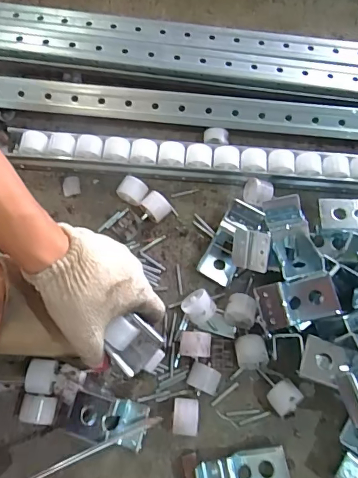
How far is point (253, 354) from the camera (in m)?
0.46
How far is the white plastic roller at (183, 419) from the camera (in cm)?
44.5
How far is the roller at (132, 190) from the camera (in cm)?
54.4
